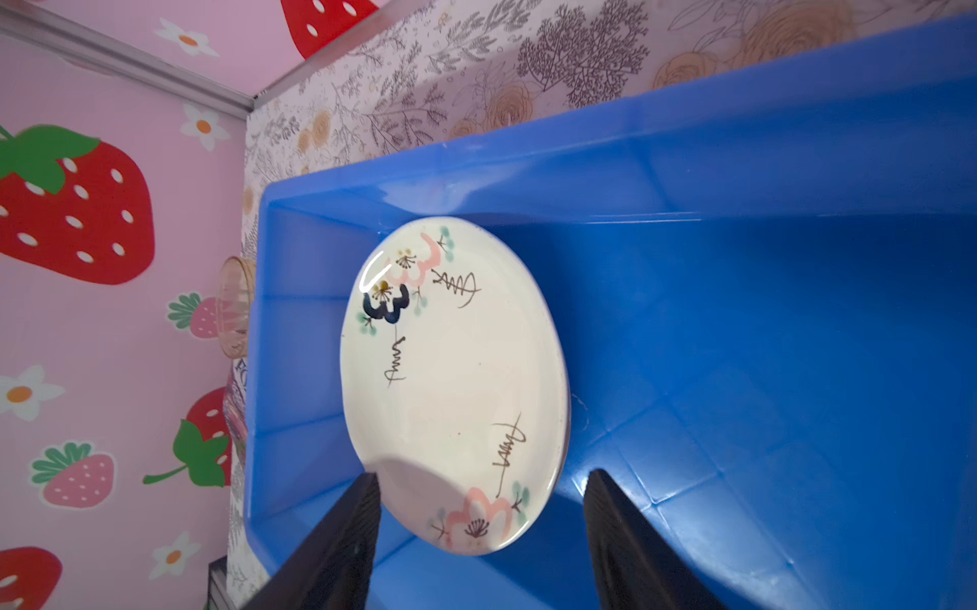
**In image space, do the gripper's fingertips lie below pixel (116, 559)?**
Nope.

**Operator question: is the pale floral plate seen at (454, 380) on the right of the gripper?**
Nope.

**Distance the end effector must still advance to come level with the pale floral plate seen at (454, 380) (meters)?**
About 0.117 meters.

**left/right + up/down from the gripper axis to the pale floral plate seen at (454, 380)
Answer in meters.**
0.016 meters left, 0.060 meters down.

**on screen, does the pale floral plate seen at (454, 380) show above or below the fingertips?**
Above.

